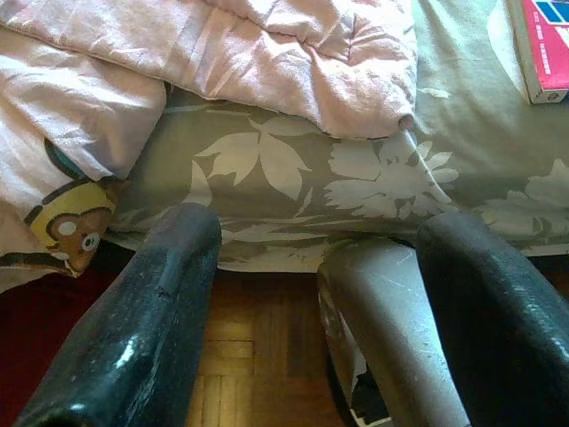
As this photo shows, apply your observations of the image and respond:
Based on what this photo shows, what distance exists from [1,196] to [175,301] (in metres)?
0.21

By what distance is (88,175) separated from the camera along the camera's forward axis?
0.24m

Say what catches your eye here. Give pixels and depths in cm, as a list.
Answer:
- wooden floor (238, 368): 62.4 cm

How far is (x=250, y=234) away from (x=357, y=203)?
9.5 cm

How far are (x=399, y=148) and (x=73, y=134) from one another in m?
0.20

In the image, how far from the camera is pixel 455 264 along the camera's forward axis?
0.265ft

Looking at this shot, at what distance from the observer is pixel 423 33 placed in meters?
0.28

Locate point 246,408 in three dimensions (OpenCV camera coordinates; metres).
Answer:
(-0.058, 0.292, 0.605)

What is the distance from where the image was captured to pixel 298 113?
0.24 m

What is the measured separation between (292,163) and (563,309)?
0.736 feet

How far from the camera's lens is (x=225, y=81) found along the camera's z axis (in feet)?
0.80

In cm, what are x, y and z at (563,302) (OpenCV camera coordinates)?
(4.3, 1.4, 6.2)

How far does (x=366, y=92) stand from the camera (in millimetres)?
235

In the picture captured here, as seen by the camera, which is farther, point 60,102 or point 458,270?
point 60,102

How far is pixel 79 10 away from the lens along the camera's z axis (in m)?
0.23

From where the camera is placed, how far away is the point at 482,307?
0.07m

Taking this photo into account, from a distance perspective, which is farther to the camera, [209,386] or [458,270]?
[209,386]

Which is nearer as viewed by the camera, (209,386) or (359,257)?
(359,257)
